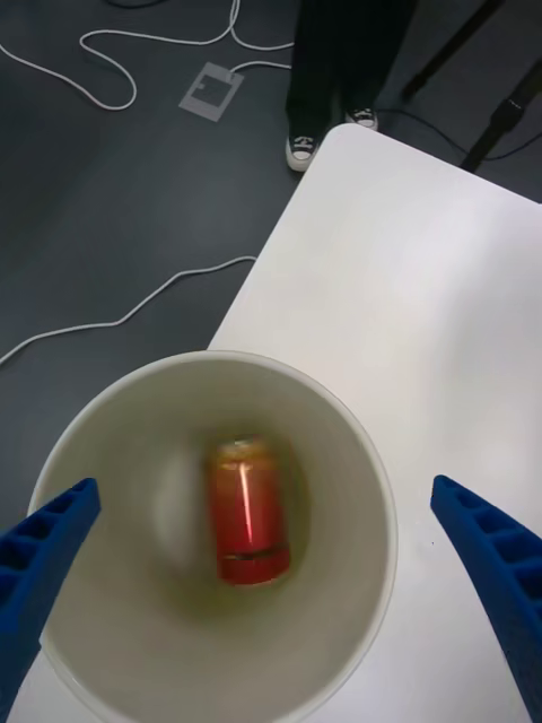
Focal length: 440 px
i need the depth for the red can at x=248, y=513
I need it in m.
0.35

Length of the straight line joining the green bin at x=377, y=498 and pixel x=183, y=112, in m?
1.62

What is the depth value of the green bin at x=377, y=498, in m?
0.26

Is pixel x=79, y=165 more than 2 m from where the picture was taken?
No.

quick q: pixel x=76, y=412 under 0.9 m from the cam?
No.

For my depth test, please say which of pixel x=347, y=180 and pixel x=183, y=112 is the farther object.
pixel x=183, y=112

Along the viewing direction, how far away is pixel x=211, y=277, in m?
1.35

